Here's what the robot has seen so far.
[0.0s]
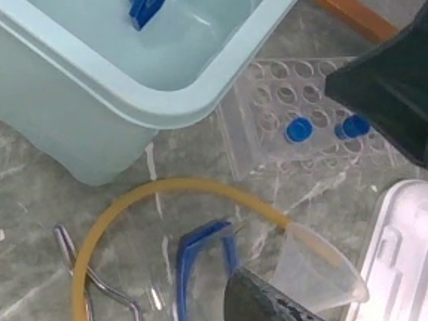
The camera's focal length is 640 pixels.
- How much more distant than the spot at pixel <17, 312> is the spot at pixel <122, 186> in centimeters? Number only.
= 5.9
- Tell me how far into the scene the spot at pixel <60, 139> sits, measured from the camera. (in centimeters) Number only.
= 35.2
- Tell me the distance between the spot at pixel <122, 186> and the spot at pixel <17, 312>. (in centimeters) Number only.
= 10.5
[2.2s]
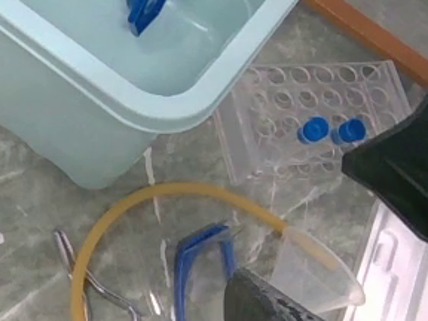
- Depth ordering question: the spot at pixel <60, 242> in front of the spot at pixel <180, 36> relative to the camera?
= Yes
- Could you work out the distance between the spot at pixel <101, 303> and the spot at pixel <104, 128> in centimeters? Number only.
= 12.0
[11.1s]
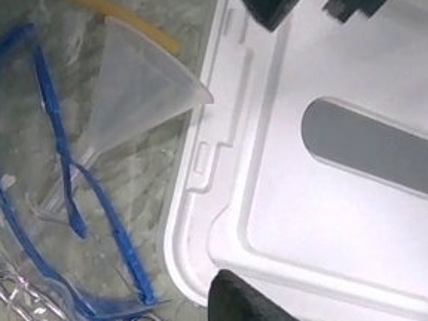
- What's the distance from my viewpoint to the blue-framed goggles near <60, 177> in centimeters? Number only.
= 30.6
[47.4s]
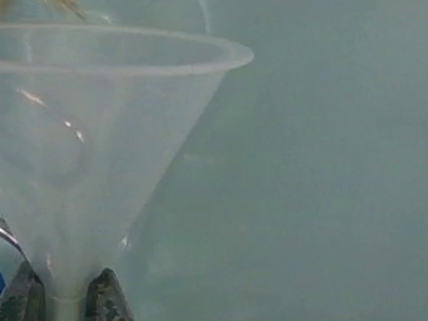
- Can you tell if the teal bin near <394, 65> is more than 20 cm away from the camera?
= No
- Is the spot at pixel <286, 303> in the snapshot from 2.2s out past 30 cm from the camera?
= No
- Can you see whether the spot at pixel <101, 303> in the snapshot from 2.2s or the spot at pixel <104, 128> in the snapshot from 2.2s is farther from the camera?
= spot at pixel <101, 303> in the snapshot from 2.2s
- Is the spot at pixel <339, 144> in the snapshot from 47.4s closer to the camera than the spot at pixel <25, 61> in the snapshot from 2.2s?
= Yes
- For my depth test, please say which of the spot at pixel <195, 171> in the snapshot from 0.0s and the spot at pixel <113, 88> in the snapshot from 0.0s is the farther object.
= spot at pixel <195, 171> in the snapshot from 0.0s
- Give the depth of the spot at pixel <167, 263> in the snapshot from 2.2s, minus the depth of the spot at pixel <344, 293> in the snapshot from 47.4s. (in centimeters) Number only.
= 27.8
